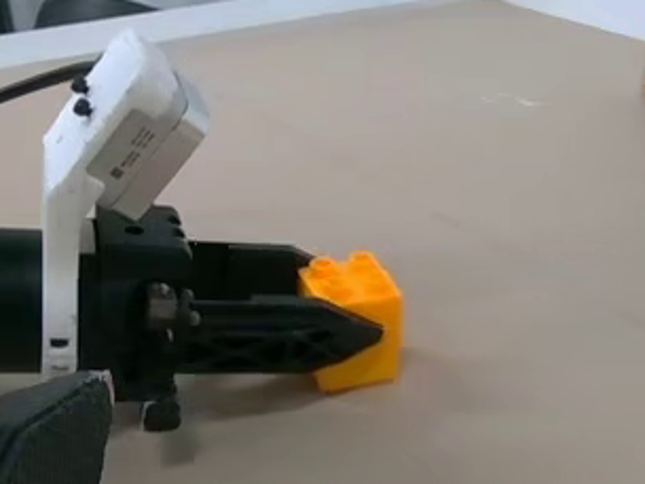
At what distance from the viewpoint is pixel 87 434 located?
0.09 metres

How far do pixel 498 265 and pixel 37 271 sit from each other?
0.21 meters

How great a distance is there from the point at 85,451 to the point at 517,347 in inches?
10.21

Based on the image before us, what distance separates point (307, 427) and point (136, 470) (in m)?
0.06

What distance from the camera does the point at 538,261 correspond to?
39.1cm

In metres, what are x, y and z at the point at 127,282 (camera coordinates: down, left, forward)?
(0.012, 0.057, 0.244)

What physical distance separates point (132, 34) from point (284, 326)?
0.327ft

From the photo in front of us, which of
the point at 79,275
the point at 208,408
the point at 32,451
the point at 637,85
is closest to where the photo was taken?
the point at 32,451

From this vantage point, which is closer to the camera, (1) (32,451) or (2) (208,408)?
(1) (32,451)

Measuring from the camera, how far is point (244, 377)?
1.013 ft

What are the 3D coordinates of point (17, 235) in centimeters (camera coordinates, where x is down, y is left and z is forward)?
(-0.2, 9.3, 25.5)

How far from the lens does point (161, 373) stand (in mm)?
255

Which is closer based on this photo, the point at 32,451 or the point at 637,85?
the point at 32,451

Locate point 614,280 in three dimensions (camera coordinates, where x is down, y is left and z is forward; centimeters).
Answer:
(1.7, -13.1, 37.6)

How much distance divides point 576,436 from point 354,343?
0.267 ft

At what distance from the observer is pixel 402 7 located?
855 mm

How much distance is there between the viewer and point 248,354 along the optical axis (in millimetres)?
269

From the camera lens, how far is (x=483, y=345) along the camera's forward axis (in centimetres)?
32.8

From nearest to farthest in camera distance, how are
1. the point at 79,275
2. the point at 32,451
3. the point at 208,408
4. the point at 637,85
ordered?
the point at 32,451, the point at 79,275, the point at 208,408, the point at 637,85

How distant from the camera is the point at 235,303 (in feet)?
0.87

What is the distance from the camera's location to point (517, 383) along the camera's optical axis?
0.31 metres

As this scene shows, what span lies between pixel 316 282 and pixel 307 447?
0.06 meters

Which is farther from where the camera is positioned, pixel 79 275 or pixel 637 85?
pixel 637 85
